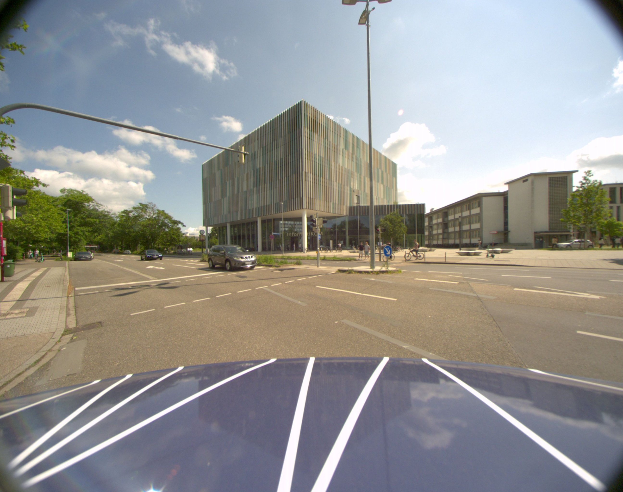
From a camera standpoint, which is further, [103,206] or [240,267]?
[103,206]

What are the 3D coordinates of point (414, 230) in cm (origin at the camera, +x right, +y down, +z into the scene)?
(2261, -402, 4856)

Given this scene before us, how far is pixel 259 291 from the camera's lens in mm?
8063

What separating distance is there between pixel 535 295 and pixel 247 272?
1296 centimetres

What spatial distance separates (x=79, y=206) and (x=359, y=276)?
75733 millimetres

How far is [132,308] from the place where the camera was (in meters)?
6.45

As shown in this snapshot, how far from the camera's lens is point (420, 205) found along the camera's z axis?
1901 inches

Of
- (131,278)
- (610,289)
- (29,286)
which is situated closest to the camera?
(610,289)

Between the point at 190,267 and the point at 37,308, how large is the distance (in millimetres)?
12053

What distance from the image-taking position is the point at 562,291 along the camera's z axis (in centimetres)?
683

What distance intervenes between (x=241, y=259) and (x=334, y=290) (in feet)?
25.8

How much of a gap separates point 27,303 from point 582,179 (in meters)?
46.3

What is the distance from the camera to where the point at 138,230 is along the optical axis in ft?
222

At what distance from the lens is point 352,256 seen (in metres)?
27.6

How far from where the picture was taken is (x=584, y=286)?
7437mm

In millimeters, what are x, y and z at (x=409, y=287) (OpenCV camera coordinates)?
(3440, 1382, 7794)

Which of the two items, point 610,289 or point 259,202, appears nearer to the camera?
point 610,289

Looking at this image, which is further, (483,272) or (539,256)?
(539,256)

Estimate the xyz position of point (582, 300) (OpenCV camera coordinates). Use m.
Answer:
(6.95, 1.34, 5.65)

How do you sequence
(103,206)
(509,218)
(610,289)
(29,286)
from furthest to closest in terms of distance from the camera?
1. (103,206)
2. (509,218)
3. (29,286)
4. (610,289)

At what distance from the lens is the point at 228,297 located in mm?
7275

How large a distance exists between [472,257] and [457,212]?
136ft

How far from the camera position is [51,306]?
269 inches
